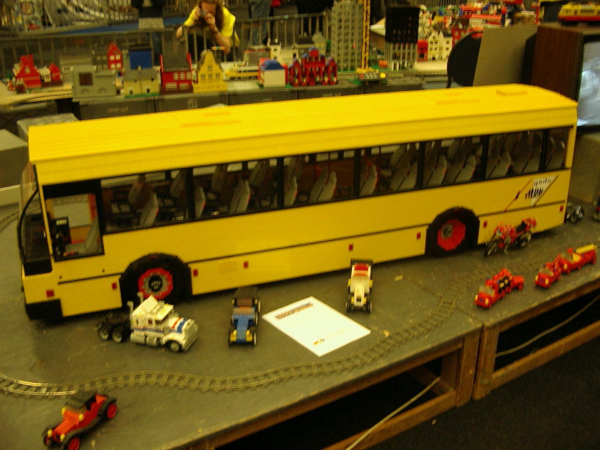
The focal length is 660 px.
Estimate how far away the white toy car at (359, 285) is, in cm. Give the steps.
Opposite edges: (361, 259), (358, 309)
True size ≈ 16.7 cm
Size in pixels = sqrt((361 - 358)^2 + (309 - 259)^2) = 50 px
Distance = focal length * true size / size in pixels = 660 * 16.7 / 50 = 220.4 cm
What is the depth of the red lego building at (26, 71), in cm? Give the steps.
Opposite edges: (29, 54), (29, 88)
True size ≈ 19.1 cm
Size in pixels = 88 - 54 = 34 px
Distance = focal length * true size / size in pixels = 660 * 19.1 / 34 = 370.8 cm
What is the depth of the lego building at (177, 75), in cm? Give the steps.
Opposite edges: (188, 52), (188, 92)
True size ≈ 20.8 cm
Size in pixels = 92 - 52 = 40 px
Distance = focal length * true size / size in pixels = 660 * 20.8 / 40 = 343.2 cm
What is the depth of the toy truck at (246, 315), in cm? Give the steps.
Opposite edges: (248, 286), (241, 344)
True size ≈ 18.0 cm
Size in pixels = sqrt((248 - 241)^2 + (344 - 286)^2) = 58 px
Distance = focal length * true size / size in pixels = 660 * 18.0 / 58 = 204.8 cm
